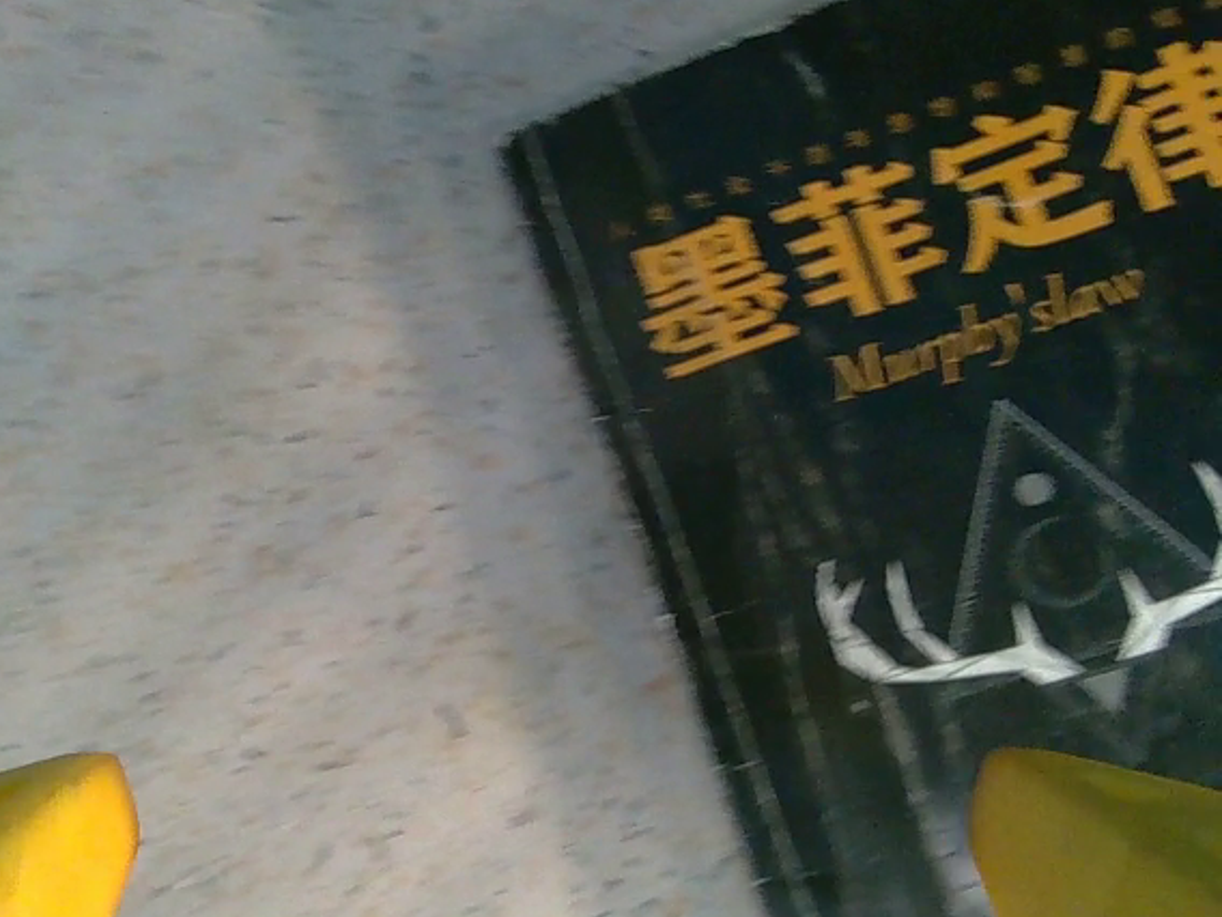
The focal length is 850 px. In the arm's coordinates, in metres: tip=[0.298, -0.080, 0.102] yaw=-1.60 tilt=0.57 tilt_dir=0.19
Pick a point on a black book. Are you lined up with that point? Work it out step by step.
Black book: pixel (964, 498)
Going straight down, the gripper lands at: (604, 684)
Offset right in the picture ≈ 0.070 m
Offset up in the picture ≈ 0.038 m
Picture right, in the arm's axes = (cos(yaw), sin(yaw)) = (cos(-1.60), sin(-1.60)) = (-0.029, -1.000)
Picture up, in the arm's axes = (-sin(yaw), cos(yaw)) = (1.000, -0.029)
Move = offset right × picture right + offset up × picture up = 0.070 × (-0.029, -1.000) + 0.038 × (1.000, -0.029) = (0.036, -0.071) m
New position = tip + move = (0.298, -0.080) + (0.036, -0.071) = (0.334, -0.151) m
Length of the move = √(0.036² + (-0.071)²) = 0.080 m
Lined up (within 0.02 m)? 0.080 ≥ 0.02, so no
